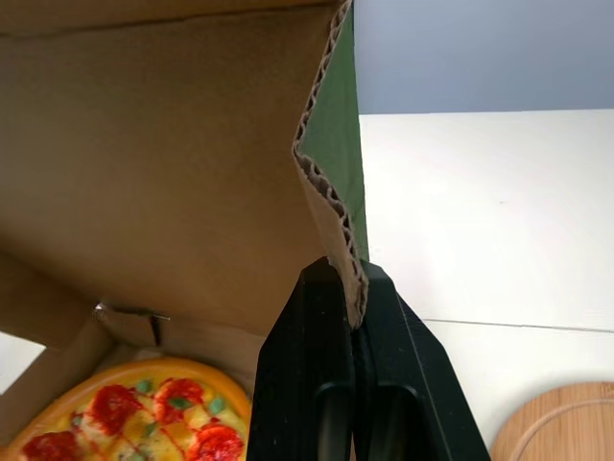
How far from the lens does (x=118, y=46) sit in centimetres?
8.6

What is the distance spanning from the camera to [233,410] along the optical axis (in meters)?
0.249

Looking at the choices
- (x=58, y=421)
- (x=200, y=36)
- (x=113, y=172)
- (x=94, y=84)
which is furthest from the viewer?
(x=58, y=421)

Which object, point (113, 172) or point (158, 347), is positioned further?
point (158, 347)

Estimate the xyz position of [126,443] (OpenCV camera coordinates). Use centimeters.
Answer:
(-11.9, 13.8, 24.1)

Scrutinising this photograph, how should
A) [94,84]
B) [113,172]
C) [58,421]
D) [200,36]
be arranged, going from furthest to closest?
[58,421] → [113,172] → [94,84] → [200,36]

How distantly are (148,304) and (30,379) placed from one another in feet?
0.292

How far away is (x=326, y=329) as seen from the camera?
64 millimetres

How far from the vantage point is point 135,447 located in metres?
0.239

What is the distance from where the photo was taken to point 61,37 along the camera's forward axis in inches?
3.51

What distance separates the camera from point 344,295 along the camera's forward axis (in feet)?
0.233

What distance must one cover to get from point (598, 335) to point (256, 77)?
322 mm

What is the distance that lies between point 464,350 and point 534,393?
5.0cm

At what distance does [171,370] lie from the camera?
26.9 centimetres

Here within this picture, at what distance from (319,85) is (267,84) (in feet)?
0.080

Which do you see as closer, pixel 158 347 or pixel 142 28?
pixel 142 28

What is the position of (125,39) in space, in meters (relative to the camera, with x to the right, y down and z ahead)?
(-0.041, -0.043, 0.084)

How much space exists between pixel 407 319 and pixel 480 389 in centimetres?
23.2

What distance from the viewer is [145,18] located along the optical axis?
3.07 inches

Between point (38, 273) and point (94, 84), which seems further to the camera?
point (38, 273)

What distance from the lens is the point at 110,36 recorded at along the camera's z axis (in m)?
0.084

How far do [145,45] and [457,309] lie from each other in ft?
0.974

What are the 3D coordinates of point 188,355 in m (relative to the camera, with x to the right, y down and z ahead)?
(-0.091, 0.095, 0.284)
